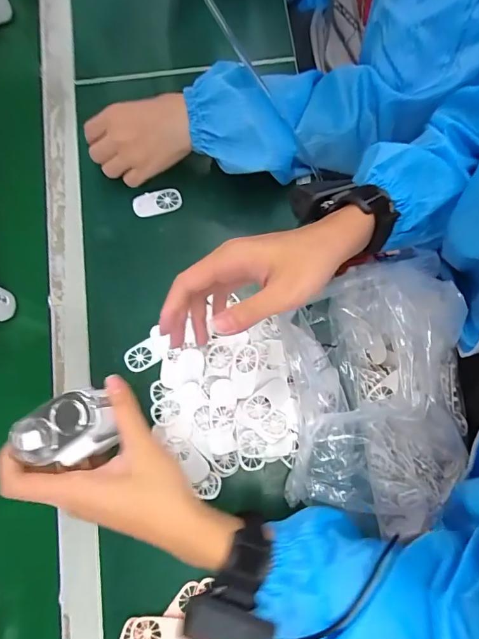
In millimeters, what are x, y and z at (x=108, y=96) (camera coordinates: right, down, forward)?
(-177, -305, 595)

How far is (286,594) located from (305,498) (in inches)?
3.91

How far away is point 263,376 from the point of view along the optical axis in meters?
0.435

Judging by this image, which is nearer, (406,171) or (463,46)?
(406,171)

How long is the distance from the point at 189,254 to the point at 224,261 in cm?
19.1

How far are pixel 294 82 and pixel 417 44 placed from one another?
0.436 feet

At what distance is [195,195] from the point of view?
52.9 centimetres

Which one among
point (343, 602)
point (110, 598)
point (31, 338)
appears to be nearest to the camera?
point (343, 602)

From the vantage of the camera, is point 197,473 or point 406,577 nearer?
point 406,577

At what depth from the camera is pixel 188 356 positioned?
1.468 feet

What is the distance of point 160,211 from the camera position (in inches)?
20.44

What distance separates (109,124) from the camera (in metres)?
0.468

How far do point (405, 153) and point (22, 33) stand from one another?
63.7 cm

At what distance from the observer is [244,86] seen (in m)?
0.434

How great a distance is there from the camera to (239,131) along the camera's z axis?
17.05 inches

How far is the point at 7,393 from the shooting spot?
0.623 metres

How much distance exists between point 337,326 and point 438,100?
0.260 meters

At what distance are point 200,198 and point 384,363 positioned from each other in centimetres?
30.7

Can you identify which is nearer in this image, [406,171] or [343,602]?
[343,602]

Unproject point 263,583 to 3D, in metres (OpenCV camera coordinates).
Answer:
(0.019, 0.202, 0.287)

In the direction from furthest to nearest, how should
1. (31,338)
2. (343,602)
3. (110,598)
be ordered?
(31,338) → (110,598) → (343,602)

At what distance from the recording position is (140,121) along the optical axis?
1.455 feet

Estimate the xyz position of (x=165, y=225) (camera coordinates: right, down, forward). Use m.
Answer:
(-0.088, -0.112, 0.511)
